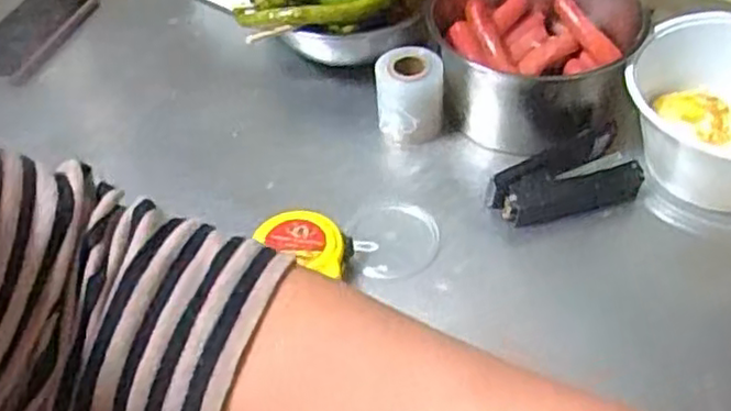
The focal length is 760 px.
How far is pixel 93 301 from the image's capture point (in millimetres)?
241

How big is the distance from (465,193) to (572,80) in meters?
0.12

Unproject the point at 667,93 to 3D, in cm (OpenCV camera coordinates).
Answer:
(24.6, -9.1, 61.3)

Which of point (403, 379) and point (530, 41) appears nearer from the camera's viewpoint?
point (403, 379)

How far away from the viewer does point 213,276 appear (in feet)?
0.80

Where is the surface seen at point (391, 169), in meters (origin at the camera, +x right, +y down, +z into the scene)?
(0.021, -0.029, 0.618)

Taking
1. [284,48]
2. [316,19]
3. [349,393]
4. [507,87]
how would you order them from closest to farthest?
[349,393], [507,87], [316,19], [284,48]

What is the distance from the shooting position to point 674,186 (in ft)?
1.91

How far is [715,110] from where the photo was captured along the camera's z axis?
1.933ft

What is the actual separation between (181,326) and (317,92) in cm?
47.5

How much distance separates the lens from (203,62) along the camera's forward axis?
0.76m

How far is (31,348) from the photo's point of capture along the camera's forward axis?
0.780 feet

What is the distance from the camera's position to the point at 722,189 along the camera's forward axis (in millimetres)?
560

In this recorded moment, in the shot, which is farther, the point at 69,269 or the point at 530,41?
the point at 530,41

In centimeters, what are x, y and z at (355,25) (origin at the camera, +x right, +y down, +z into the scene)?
(-0.9, -15.9, 67.0)

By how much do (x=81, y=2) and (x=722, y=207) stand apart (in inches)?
26.54

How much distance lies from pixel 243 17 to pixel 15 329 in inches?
18.39

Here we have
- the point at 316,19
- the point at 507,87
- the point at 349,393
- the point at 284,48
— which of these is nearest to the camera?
the point at 349,393

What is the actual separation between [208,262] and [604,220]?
0.41 m

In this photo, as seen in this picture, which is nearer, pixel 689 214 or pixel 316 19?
pixel 689 214

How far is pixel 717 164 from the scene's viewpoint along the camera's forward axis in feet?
1.79

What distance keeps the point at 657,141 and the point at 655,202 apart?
0.161 ft

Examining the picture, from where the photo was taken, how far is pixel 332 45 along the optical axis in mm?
673
